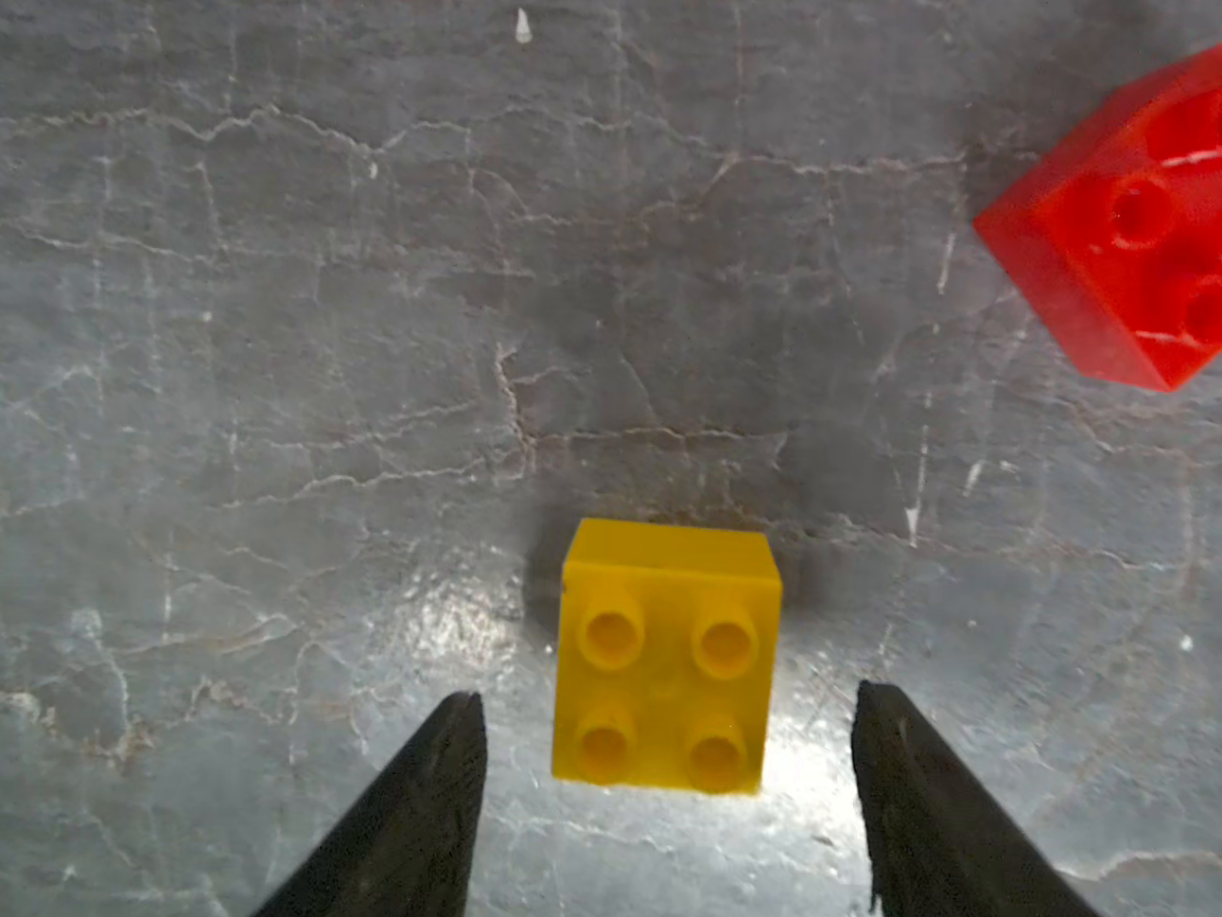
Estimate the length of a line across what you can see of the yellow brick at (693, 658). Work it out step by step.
Physical span: about 3.1 cm
Edge pixels: (559, 647), (772, 666)
Span in pixels = sqrt((772 - 559)^2 + (666 - 647)^2) = 214 px
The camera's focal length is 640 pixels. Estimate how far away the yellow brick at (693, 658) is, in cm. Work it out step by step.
Distance = focal length * physical span / span in pixels = 640 * 3.1 / 214 = 9.3 cm
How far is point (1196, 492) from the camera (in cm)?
10.9
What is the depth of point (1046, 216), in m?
0.086
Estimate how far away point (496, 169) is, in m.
0.104
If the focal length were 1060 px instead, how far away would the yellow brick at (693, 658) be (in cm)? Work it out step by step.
Distance = focal length * physical span / span in pixels = 1060 * 3.1 / 214 = 15.4 cm
